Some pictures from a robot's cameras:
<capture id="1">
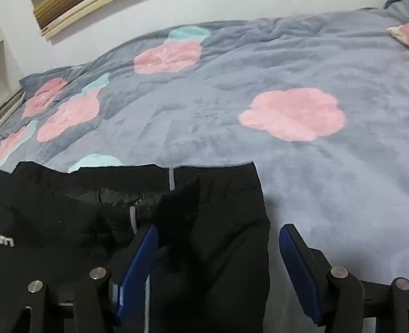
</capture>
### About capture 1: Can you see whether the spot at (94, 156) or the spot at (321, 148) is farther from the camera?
the spot at (94, 156)

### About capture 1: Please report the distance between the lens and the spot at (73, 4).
23.1 inches

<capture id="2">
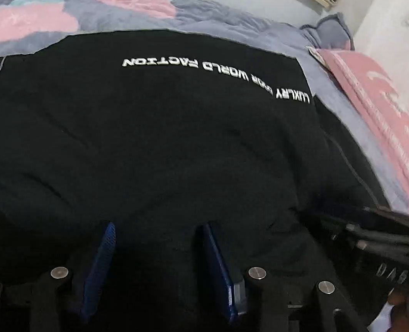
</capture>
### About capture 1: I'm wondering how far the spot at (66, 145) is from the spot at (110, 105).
5.5 inches

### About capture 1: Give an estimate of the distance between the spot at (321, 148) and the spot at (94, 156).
14.2 inches

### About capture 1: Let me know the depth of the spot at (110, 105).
19.7 inches

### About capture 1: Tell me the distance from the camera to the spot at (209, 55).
21.0 inches

